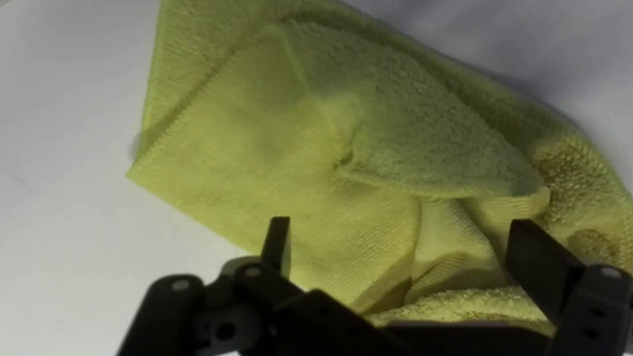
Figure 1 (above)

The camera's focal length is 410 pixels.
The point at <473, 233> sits 18.5 centimetres from the camera.
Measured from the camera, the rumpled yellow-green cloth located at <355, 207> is 19.7 centimetres away.
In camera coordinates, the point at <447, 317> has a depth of 20.0 centimetres.
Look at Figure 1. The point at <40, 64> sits 19.7 centimetres from the camera.
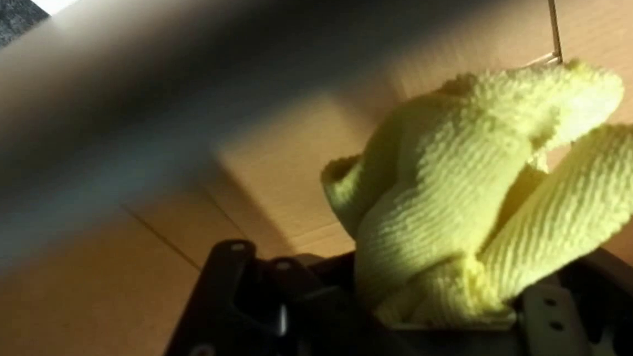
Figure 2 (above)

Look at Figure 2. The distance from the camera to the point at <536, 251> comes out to 8.8 centimetres.
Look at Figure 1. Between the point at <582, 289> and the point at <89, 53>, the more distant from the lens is the point at <89, 53>.
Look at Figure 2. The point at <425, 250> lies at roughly 9.1 centimetres from the camera.
